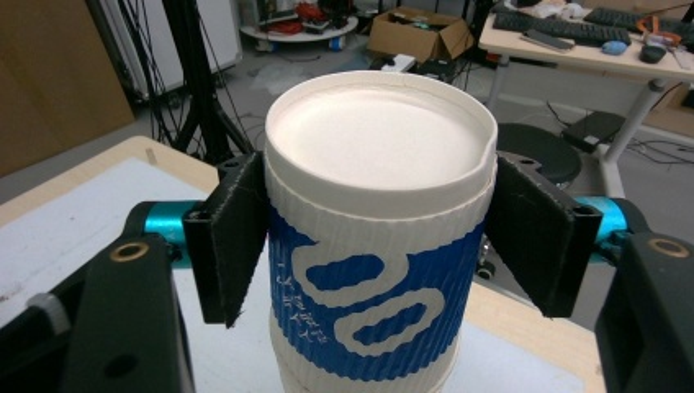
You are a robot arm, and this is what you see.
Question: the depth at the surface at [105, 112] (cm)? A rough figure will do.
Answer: It's about 182 cm away.

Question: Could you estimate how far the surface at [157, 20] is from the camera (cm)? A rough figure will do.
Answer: 179 cm or so.

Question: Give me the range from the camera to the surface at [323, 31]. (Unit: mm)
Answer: The camera is 2763 mm from the surface at [323, 31].

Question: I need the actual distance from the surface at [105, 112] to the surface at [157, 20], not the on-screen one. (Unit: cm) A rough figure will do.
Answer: It's about 54 cm.

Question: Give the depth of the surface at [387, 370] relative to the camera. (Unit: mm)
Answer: 97 mm from the camera.

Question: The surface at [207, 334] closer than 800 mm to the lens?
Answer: yes

